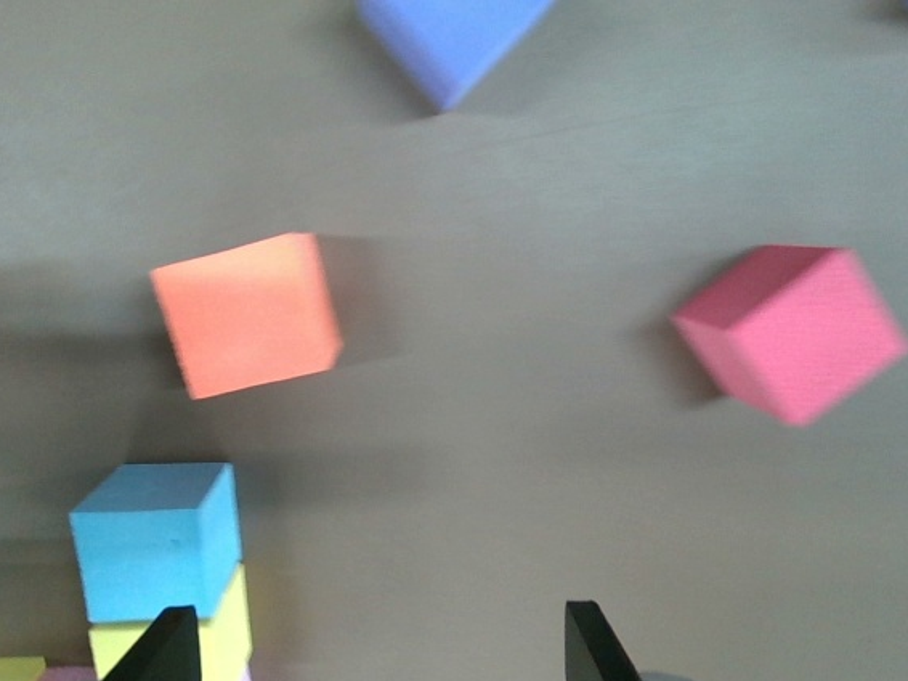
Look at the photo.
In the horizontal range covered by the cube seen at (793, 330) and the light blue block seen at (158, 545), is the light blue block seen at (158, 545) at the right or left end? left
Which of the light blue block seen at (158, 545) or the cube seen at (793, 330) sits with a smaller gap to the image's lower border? the light blue block
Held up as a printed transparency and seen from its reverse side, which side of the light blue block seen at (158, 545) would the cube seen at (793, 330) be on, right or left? left
